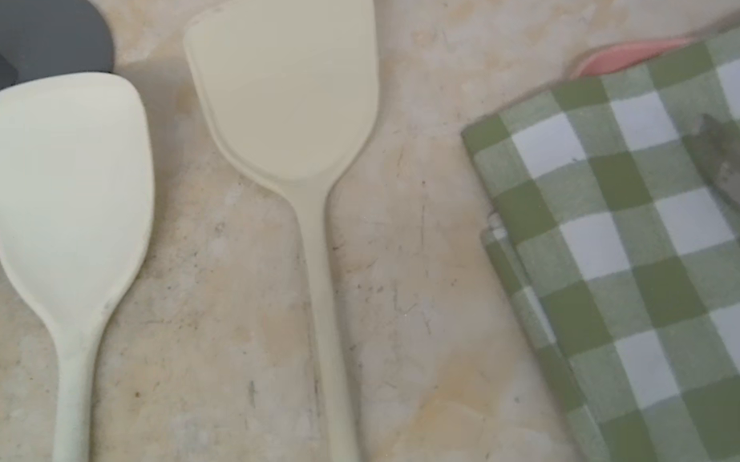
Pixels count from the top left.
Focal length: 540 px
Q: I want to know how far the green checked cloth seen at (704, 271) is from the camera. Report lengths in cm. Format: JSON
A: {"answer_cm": 23.6}
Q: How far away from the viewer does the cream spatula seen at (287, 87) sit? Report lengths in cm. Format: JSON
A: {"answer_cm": 27.0}
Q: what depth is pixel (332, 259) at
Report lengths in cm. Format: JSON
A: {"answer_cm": 25.5}
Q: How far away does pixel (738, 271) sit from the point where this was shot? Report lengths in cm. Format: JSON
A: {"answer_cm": 23.6}
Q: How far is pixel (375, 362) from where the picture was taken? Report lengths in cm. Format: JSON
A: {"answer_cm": 24.0}
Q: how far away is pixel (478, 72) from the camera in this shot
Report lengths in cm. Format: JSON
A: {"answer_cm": 28.4}
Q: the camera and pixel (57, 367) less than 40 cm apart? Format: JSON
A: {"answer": true}
